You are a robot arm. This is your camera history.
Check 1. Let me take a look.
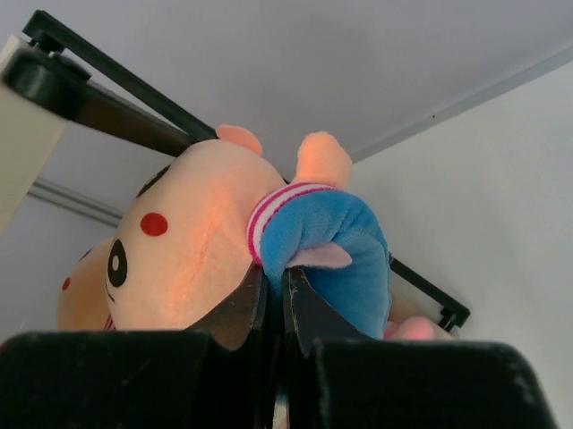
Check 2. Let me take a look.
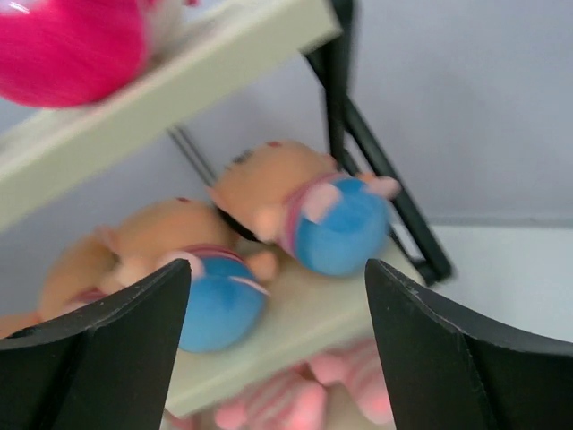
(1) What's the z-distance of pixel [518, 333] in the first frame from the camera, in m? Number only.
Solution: 0.350
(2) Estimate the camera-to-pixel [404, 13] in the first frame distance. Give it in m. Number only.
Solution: 0.398
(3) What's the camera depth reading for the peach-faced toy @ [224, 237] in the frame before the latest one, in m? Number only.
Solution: 0.138
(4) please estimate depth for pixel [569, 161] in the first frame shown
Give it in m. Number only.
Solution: 0.383
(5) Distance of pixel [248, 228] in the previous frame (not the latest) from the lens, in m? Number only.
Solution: 0.134
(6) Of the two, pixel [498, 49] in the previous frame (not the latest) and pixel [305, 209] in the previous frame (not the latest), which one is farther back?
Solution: pixel [498, 49] in the previous frame (not the latest)
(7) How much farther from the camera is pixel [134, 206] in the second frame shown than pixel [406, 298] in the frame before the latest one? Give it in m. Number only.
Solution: 0.293
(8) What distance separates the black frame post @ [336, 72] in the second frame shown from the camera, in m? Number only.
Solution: 0.227
